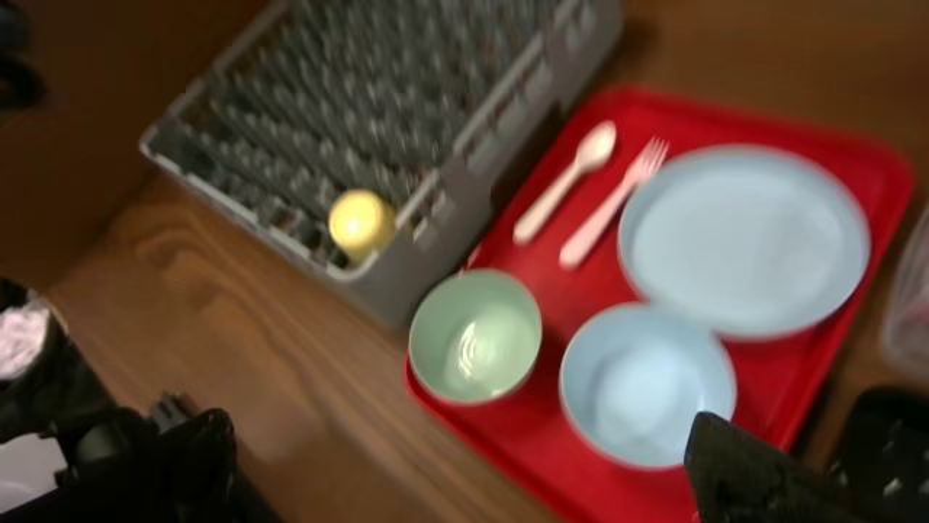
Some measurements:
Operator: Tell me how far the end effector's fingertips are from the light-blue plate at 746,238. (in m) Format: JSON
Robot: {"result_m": 0.408}
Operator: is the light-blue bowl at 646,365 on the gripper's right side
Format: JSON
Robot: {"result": true}
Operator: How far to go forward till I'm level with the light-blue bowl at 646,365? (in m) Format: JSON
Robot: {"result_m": 0.244}
